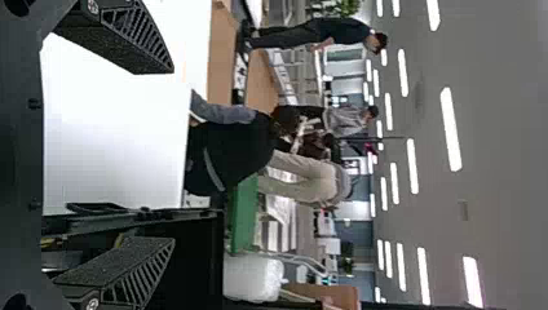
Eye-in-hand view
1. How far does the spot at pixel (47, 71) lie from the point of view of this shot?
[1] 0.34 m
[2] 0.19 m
1
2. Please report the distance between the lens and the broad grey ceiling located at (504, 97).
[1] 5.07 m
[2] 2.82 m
2
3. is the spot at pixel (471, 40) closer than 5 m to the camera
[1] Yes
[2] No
1
